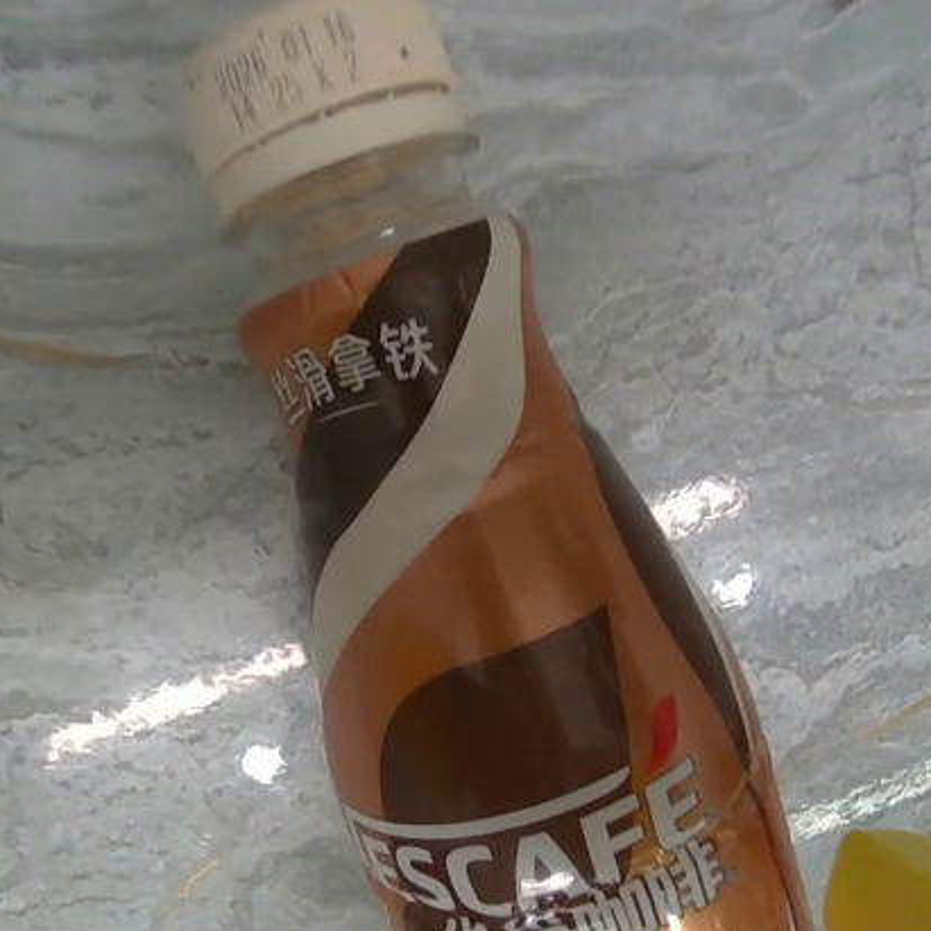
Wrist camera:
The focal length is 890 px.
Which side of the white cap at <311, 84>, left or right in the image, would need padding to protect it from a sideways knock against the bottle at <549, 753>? right
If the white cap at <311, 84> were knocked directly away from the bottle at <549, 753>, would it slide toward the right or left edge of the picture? left
